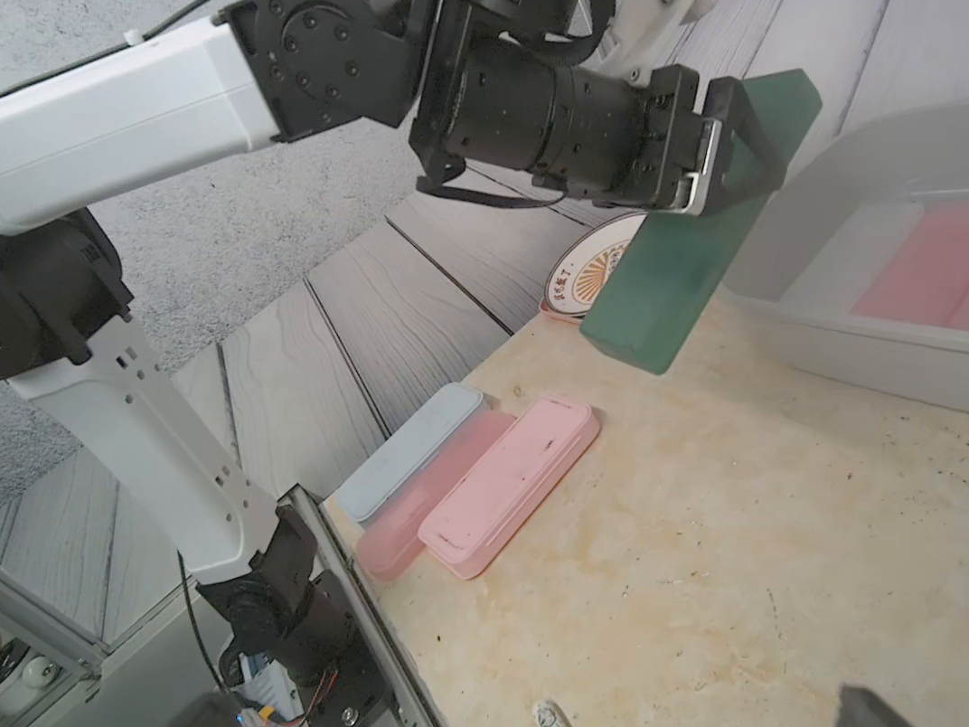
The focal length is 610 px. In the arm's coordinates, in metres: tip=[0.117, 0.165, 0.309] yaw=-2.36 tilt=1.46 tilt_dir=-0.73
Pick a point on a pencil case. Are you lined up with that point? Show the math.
Pencil case: at (668, 287)
Going straight down, the gripper lands: below the image
Error right in the image ≈ 0.032 m
Error up in the image ≈ 0.288 m
Image right, in the arm's axes = (cos(yaw), sin(yaw)) = (cos(-2.36), sin(-2.36)) = (-0.710, -0.704)
Image up, in the arm's axes = (-sin(yaw), cos(yaw)) = (0.704, -0.710)
Move = error right × image right + error up × image up = 0.032 × (-0.710, -0.704) + 0.288 × (0.704, -0.710) = (0.180, -0.227) m
Goal = tip + move = (0.117, 0.165) + (0.180, -0.227) = (0.297, -0.062) m
Length of the move = √(0.180² + (-0.227)²) = 0.290 m
Lined up (within 0.02 m)? 0.290 ≥ 0.02, so no
